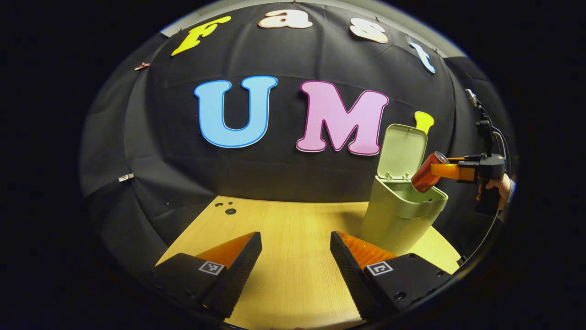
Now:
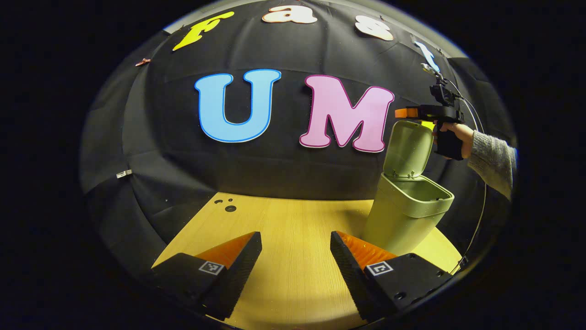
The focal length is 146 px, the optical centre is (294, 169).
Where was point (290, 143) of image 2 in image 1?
[287, 148]
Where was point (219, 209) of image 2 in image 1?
[220, 212]
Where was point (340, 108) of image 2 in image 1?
[335, 113]
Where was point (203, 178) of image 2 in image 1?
[203, 182]
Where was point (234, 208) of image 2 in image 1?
[234, 211]
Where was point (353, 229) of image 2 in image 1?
[350, 230]
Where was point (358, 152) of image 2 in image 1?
[353, 156]
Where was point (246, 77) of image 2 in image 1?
[244, 84]
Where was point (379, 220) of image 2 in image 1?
[374, 221]
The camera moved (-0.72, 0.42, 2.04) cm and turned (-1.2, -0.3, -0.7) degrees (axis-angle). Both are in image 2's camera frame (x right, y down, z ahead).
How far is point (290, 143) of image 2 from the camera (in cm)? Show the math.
In image 1: (287, 148)
Lens distortion: small
Without the rotation = (287, 148) rotated by (1.2, 0.3, 0.7) degrees = (288, 145)
Parallax in x = 288 - 290 = -2 px, too small to triangulate
Estimated depth ≈ 52.5 cm
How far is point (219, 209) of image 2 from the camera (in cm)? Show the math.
In image 1: (220, 212)
Lens distortion: too large to triangulate
Estimated depth ≈ 56.3 cm
